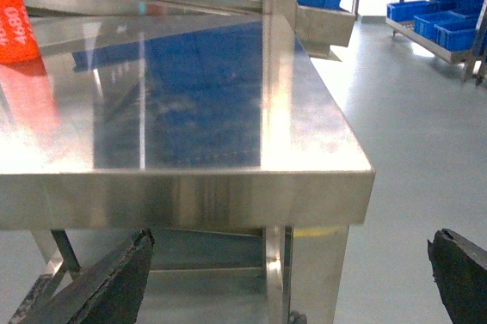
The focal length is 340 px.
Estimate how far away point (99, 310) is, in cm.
7.5
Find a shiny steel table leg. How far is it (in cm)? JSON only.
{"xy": [317, 247], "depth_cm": 23.9}
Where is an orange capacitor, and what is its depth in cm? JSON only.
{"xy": [4, 27], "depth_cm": 35.4}
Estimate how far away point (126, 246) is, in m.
0.090
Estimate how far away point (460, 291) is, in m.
0.085
